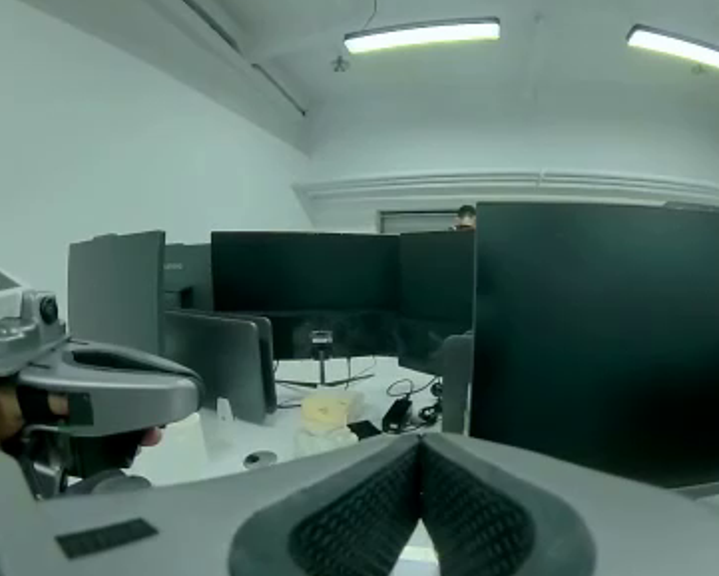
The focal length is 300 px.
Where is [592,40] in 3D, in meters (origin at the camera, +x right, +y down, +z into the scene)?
(2.063, -2.384, 1.775)

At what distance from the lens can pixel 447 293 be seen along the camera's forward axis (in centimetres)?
70.0

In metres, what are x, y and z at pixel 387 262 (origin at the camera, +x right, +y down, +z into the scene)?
(0.079, -0.074, 0.862)

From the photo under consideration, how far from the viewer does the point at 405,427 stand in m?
0.650

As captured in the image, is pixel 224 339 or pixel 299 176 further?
pixel 299 176

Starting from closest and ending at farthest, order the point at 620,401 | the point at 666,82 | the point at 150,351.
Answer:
1. the point at 620,401
2. the point at 150,351
3. the point at 666,82

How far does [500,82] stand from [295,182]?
2.615 metres

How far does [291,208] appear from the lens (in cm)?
345.5

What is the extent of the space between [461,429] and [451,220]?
3.044m

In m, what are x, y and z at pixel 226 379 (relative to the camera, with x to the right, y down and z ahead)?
(-0.325, 0.218, 0.710)

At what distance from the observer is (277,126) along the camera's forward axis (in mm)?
3171

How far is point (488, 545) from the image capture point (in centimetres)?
6.5

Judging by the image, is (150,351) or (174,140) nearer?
(150,351)

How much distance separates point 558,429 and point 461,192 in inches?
122.72

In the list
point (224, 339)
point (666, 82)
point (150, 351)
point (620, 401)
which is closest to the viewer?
point (620, 401)

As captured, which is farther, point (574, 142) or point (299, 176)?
point (299, 176)

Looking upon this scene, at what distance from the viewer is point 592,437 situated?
21.9 cm

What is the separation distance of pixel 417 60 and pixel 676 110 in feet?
10.024

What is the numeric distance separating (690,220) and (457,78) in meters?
3.447

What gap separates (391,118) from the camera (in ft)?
10.520

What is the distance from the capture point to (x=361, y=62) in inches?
107.74

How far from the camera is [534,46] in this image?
2045mm

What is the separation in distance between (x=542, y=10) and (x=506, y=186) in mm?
1733
